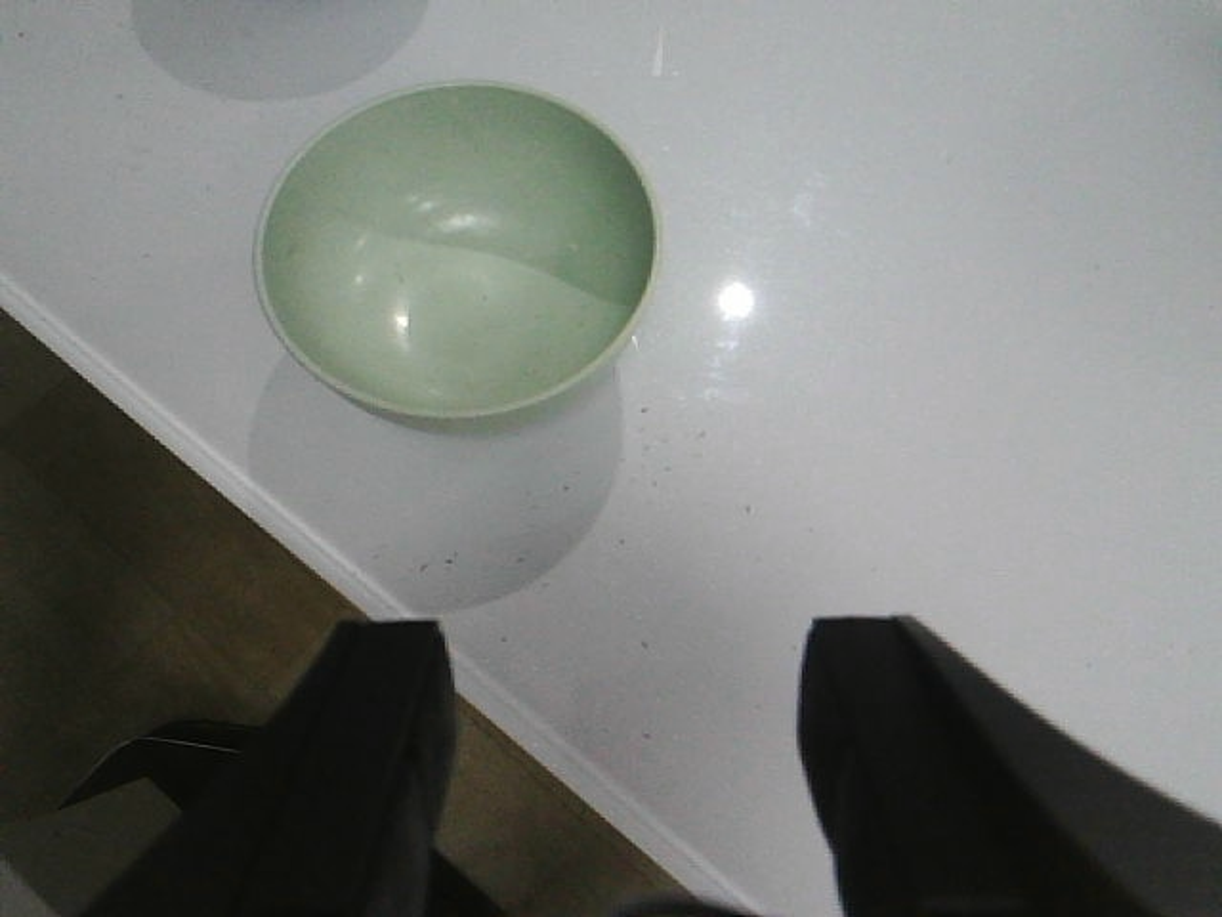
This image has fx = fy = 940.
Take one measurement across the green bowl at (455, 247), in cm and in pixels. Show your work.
Physical size ≈ 12.8 cm
Opposite edges: (256, 251), (653, 251)
Size in pixels = 653 - 256 = 397 px
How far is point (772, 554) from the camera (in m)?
0.336
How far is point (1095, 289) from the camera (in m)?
0.387
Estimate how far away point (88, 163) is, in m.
0.398
